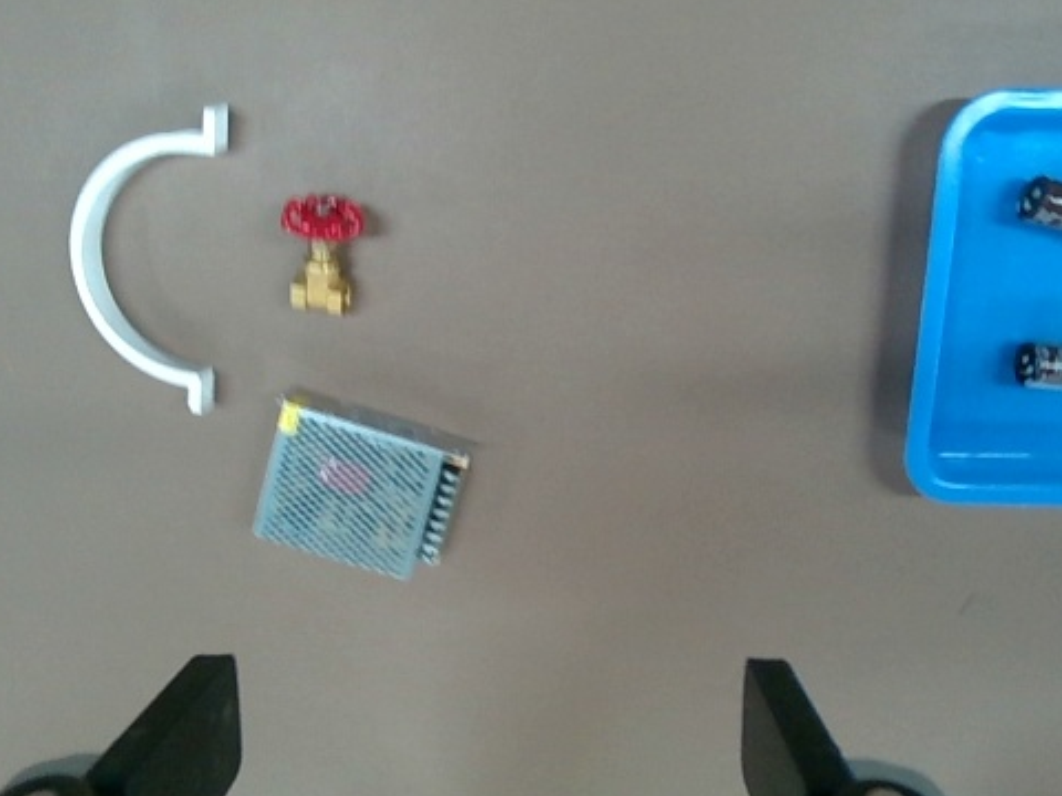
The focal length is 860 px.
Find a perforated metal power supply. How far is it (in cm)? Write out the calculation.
Location: (363, 483)
Endpoints: (270, 461), (450, 513)
Apparent size = √((450 - 270)² + (513 - 461)²) = 187 px
Real size ≈ 12.6 cm
Distance from the camera = focal length × real size / apparent size = 860 × 12.6 / 187 = 57.9 cm
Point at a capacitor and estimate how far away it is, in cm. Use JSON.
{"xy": [1052, 204], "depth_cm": 52.1}
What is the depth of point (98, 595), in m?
0.644
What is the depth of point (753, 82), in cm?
53.9
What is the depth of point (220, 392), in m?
0.601
